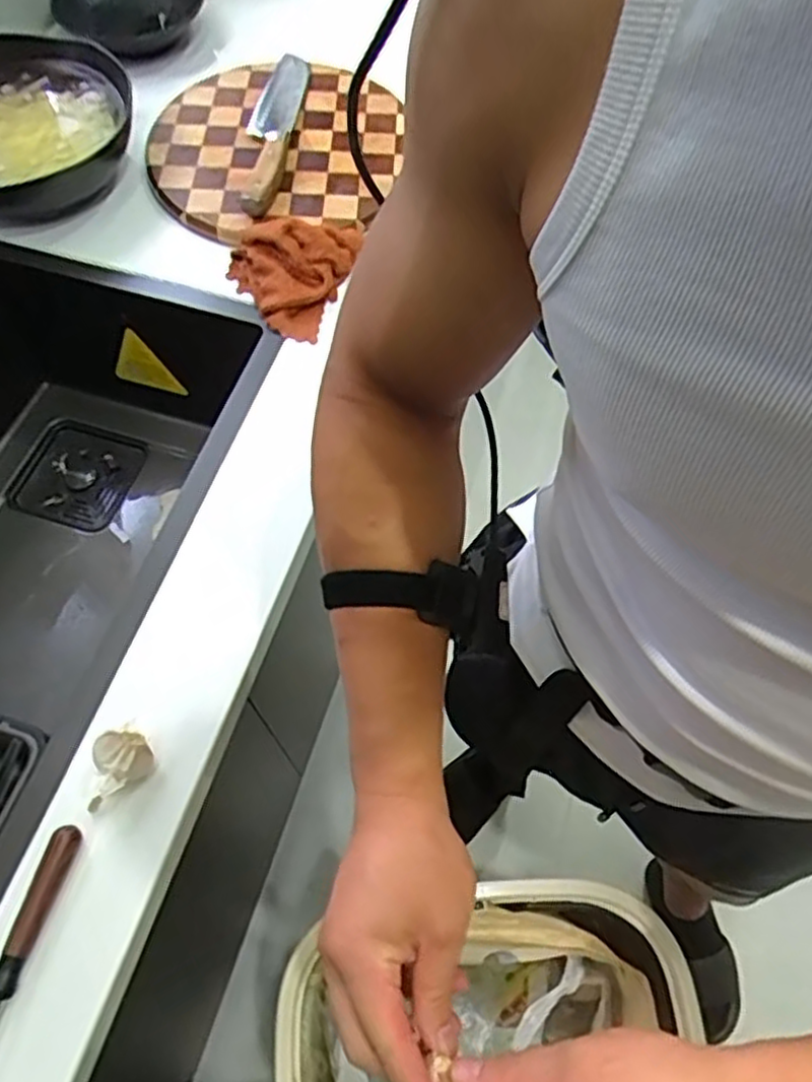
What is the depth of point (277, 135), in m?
0.840
